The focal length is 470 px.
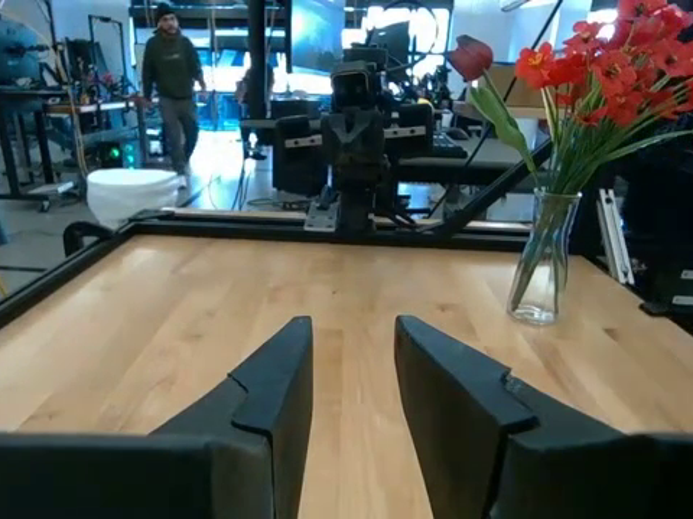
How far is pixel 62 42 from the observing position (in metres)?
3.915

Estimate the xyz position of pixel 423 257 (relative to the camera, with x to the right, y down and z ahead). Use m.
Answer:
(0.116, -0.003, 0.724)

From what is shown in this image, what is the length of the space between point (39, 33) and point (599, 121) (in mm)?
4702

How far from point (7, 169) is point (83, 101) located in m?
0.901

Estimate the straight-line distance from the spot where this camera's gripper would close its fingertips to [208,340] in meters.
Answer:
0.381

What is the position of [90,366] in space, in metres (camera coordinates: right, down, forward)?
(-0.231, 0.097, 0.402)

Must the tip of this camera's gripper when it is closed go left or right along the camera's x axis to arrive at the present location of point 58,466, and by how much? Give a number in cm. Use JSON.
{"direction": "left", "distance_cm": 2.3}

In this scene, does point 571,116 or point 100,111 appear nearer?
point 571,116

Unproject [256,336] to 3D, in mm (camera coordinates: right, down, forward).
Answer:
(-93, 79, 471)

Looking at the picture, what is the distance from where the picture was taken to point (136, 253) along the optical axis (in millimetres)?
678

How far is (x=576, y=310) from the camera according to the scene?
0.574 meters

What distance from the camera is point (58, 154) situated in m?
4.406

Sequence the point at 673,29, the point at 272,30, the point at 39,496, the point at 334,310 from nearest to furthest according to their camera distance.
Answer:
the point at 39,496 < the point at 673,29 < the point at 334,310 < the point at 272,30

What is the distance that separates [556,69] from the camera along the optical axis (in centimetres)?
40.9

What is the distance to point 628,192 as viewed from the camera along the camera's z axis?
887mm

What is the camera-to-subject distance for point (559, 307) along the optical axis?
53.9 cm

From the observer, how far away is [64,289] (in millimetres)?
549

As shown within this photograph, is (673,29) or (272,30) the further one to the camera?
(272,30)

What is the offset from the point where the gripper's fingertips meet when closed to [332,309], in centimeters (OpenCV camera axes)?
(-1.9, 3.7, 43.2)

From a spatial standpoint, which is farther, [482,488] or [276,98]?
[276,98]

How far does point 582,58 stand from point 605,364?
0.277m

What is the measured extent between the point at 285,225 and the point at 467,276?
12.48 inches

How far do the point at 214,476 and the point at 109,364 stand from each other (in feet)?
1.419

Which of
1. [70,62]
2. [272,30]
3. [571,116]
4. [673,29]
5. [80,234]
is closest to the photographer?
[673,29]

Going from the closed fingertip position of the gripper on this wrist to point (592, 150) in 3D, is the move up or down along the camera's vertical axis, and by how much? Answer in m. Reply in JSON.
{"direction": "up", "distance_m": 0.122}

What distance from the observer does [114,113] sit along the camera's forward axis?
455.3 centimetres

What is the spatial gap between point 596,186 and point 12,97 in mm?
4516
